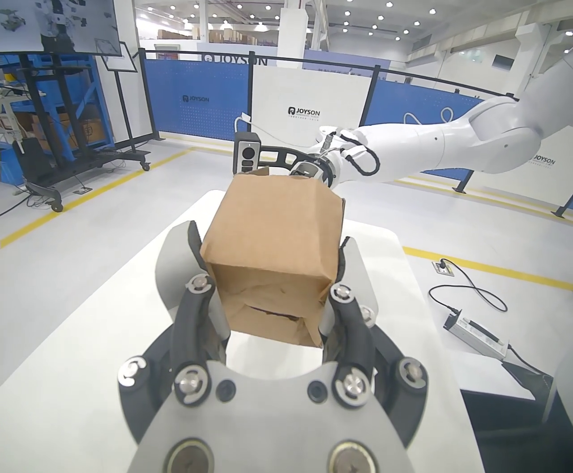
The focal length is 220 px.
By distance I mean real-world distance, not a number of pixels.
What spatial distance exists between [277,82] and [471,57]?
155.59 inches

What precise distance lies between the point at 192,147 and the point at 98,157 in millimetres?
1292

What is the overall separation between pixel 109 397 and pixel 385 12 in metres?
7.058

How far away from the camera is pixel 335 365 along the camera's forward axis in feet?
0.213

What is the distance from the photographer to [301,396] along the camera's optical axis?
0.057 metres

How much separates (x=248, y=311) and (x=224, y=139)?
331.2cm

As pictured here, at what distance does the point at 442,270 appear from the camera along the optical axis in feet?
4.684

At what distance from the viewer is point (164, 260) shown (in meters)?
0.093

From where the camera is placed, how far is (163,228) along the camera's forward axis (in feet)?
4.917

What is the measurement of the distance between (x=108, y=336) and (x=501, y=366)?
38.71 inches

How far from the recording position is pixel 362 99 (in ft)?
7.701

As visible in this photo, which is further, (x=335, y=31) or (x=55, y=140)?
(x=335, y=31)

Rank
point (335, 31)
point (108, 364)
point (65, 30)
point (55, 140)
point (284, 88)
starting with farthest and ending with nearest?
point (335, 31) > point (284, 88) > point (55, 140) > point (65, 30) > point (108, 364)

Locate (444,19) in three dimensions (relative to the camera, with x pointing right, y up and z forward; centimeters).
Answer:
(354.6, 457.5, 386.8)

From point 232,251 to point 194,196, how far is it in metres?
1.973

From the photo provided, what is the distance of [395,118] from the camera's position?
94.88 inches

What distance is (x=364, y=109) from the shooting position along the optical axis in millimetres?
2402

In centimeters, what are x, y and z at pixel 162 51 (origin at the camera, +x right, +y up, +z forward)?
(-144.4, 245.2, 260.6)

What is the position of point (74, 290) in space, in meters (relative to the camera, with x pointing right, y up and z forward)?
(-1.003, -0.252, 1.026)

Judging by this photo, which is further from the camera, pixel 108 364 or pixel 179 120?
pixel 179 120

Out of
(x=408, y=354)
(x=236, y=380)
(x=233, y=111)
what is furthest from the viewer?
(x=233, y=111)

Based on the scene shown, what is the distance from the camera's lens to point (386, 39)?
15.477ft

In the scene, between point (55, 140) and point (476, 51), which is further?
point (476, 51)
